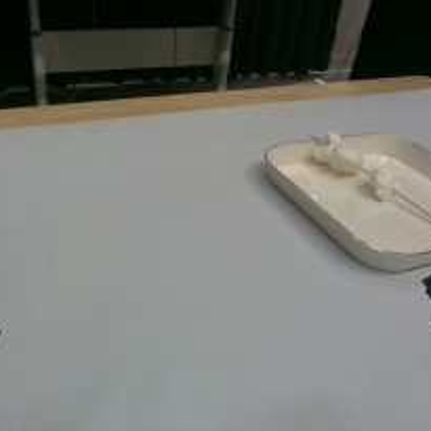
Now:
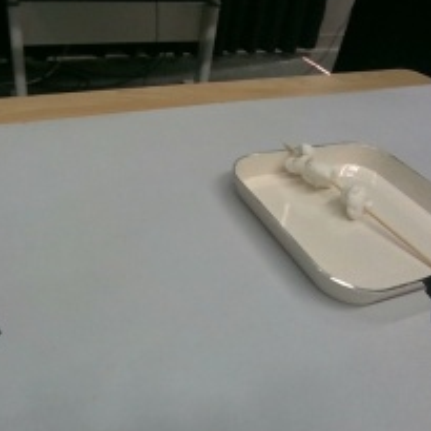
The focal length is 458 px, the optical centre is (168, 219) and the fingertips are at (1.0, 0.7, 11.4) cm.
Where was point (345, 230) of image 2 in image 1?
[375, 210]
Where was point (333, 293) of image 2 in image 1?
[369, 262]
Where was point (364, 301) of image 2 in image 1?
[400, 268]
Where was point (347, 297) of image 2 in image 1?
[384, 264]
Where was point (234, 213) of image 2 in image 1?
[266, 197]
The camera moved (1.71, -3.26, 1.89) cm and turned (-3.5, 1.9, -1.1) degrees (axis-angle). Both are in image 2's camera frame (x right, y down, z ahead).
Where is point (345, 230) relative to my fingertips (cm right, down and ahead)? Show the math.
In image 1: (375, 210)
Lens distortion: small
With the camera's turn undone = (375, 210) rotated by (3.5, -1.9, 1.1) degrees = (358, 186)
Disparity in y = 186 - 230 = -44 px
Pixels from centre = 186 - 219 = -33 px
Depth = (focal length · move down - pixels from centre · move ahead) / disparity = (458 · (-3.26) - (-33) · 1.89) / (-44) = (-1493.08 - (-62.37)) / (-44) = -1430.71 / (-44) = 32.5 cm
Right of the camera = (x - centre x) · depth / focal length = (345 - 168) · 32.5 / 458 = 12.6 cm
Down from the camera = (y - centre y) · depth / focal length = (230 - 219) · 32.5 / 458 = 0.8 cm
Offset = (right, down, depth) - fingertips = (12.6, 0.8, 32.5) - (1.0, 0.7, 11.4) = (11.6, 0.1, 21.1) cm
Would closing now pinch that exact spot? no
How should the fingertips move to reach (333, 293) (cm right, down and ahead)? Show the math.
In image 1: (369, 262)
Lens distortion: small
With the camera's turn undone = (369, 262) rotated by (3.5, -1.9, 1.1) degrees = (350, 237)
Disparity in y = 237 - 293 = -56 px
Pixels from centre = 237 - 219 = 18 px
Depth = (focal length · move down - pixels from centre · move ahead) / disparity = (458 · (-3.26) - 18 · 1.89) / (-56) = (-1493.08 - 34.02) / (-56) = -1527.1 / (-56) = 27.3 cm
Right of the camera = (x - centre x) · depth / focal length = (333 - 168) · 27.3 / 458 = 9.8 cm
Down from the camera = (y - centre y) · depth / focal length = (293 - 219) · 27.3 / 458 = 4.4 cm
Offset = (right, down, depth) - fingertips = (9.8, 4.4, 27.3) - (1.0, 0.7, 11.4) = (8.8, 3.7, 15.9) cm
Would closing now pinch that exact spot? no
